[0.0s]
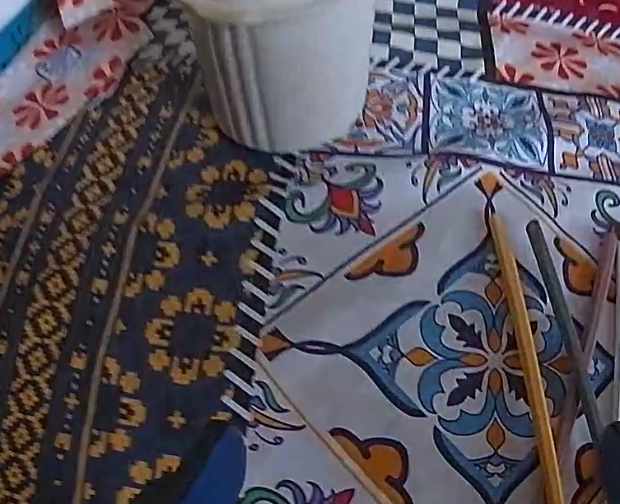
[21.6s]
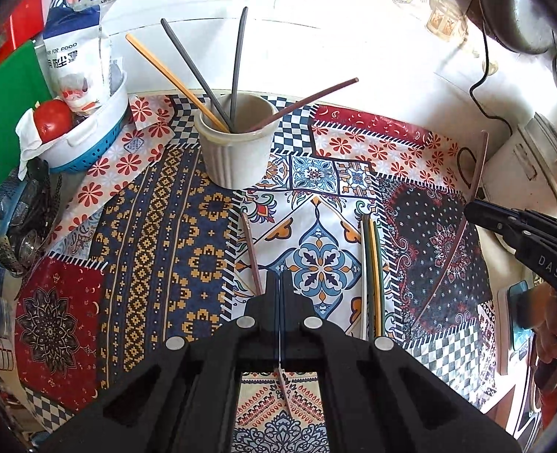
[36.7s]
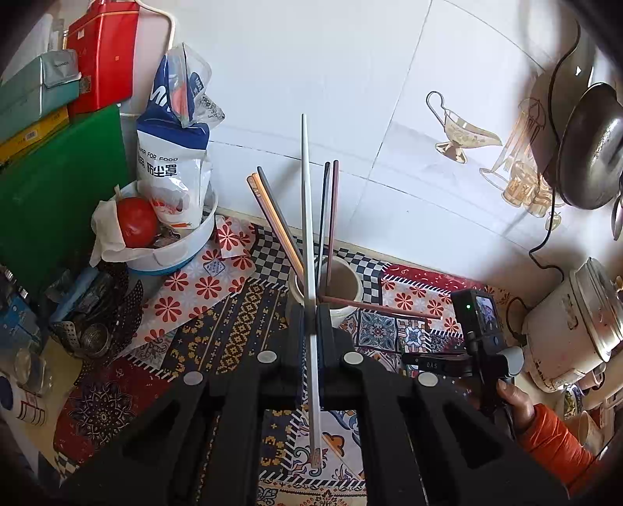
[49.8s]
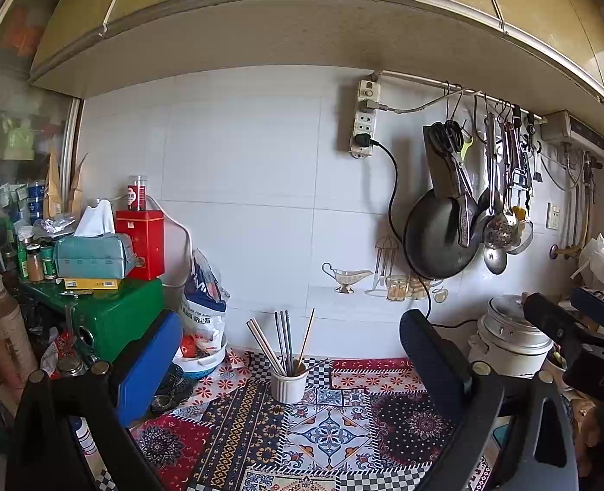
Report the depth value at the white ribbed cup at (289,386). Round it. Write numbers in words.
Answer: fifty-six centimetres
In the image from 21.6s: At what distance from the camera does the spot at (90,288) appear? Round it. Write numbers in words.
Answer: nineteen centimetres
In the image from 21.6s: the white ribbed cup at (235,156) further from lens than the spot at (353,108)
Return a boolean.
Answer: false
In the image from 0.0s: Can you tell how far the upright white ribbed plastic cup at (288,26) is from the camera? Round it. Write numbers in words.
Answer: eighteen centimetres
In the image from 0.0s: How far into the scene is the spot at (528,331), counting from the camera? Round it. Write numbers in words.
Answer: nineteen centimetres
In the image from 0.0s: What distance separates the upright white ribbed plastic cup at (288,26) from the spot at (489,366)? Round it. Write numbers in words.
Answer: sixteen centimetres
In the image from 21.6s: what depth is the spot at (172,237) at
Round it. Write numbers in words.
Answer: twenty-four centimetres
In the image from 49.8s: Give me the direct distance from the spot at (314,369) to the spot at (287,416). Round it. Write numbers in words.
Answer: twenty-one centimetres
